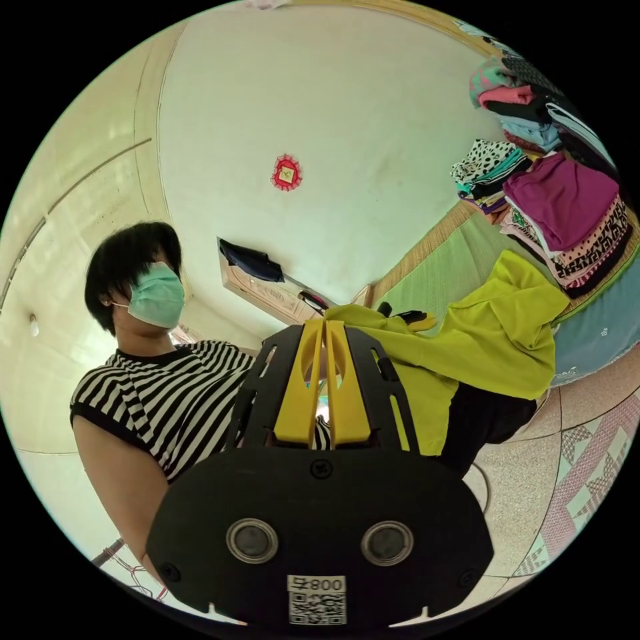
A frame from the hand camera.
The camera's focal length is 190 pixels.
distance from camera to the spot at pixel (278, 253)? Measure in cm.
214.0 centimeters
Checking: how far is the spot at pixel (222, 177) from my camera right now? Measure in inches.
57.3 inches
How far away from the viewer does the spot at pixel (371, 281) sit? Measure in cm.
197.9 centimeters
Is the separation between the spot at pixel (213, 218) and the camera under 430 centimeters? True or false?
True
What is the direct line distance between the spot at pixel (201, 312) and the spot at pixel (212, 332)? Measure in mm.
645 millimeters
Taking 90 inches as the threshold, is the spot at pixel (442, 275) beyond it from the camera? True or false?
False
